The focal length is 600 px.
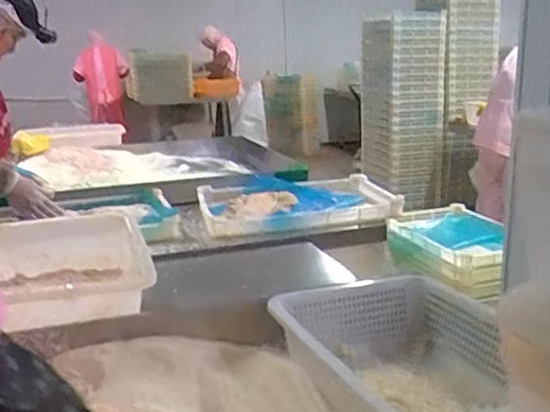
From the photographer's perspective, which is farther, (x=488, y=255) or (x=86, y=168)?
(x=86, y=168)

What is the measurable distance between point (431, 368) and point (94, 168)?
1.998 meters

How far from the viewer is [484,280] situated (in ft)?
6.836

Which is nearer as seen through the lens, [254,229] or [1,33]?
[254,229]

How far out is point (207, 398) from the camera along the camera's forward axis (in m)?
0.729

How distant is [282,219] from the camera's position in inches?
67.06

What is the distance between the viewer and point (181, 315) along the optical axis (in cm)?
91.0

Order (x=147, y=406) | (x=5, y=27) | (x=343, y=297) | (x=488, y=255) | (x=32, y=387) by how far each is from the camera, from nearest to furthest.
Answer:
(x=32, y=387), (x=147, y=406), (x=343, y=297), (x=5, y=27), (x=488, y=255)

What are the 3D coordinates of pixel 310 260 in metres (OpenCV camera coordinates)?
(0.081, 0.125, 1.367)

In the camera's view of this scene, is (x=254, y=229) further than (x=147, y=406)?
Yes

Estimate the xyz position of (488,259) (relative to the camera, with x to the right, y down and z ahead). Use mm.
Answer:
(744, 189, 2073)

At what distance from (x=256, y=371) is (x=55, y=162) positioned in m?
1.983

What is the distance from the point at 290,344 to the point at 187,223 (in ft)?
3.401

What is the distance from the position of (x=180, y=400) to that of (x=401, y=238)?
1.723 meters

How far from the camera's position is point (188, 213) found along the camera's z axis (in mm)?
1917

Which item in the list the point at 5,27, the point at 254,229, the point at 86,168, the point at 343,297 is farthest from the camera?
the point at 86,168

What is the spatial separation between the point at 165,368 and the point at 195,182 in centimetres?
126.3

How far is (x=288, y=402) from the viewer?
724 mm

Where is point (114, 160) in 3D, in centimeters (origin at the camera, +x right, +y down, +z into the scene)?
(-70.1, -19.7, 265.8)

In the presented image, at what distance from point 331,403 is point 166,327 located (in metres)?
0.291

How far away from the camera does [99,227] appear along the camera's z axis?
1181mm

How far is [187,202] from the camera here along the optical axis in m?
1.963

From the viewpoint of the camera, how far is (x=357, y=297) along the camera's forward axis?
0.895 meters
